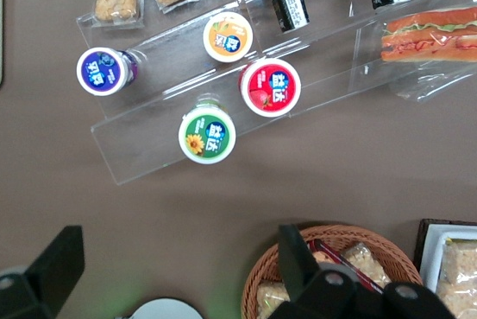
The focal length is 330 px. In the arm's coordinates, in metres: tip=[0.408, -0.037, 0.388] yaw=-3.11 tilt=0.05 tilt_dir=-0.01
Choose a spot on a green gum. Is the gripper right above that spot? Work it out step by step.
Green gum: pixel (207, 136)
Going straight down, the gripper lands at: (204, 147)
Error right in the picture ~ 0.003 m
Error up in the picture ~ 0.011 m
Picture right, in the arm's axes = (cos(yaw), sin(yaw)) = (cos(-3.11), sin(-3.11)) = (-1.000, -0.032)
Picture up, in the arm's axes = (-sin(yaw), cos(yaw)) = (0.032, -1.000)
Move = error right * picture right + error up * picture up = 0.003 * (-1.000, -0.032) + 0.011 * (0.032, -1.000) = (-0.003, -0.011) m
Target = tip + move = (0.408, -0.037) + (-0.003, -0.011) = (0.405, -0.048) m
Distance to move = sqrt((-0.003)**2 + (-0.011)**2) = 0.011 m
Lined up (within 0.02 m)? 0.011 < 0.02, so yes
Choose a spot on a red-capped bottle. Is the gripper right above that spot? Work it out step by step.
Red-capped bottle: pixel (270, 87)
Going straight down, the gripper lands at: (204, 147)
Error right in the picture ~ 0.063 m
Error up in the picture ~ 0.056 m
Picture right, in the arm's axes = (cos(yaw), sin(yaw)) = (cos(-3.11), sin(-3.11)) = (-1.000, -0.032)
Picture up, in the arm's axes = (-sin(yaw), cos(yaw)) = (0.032, -1.000)
Move = error right * picture right + error up * picture up = 0.063 * (-1.000, -0.032) + 0.056 * (0.032, -1.000) = (-0.061, -0.058) m
Target = tip + move = (0.408, -0.037) + (-0.061, -0.058) = (0.347, -0.095) m
Distance to move = sqrt((-0.061)**2 + (-0.058)**2) = 0.084 m
Lined up (within 0.02 m)? 0.084 >= 0.02, so no
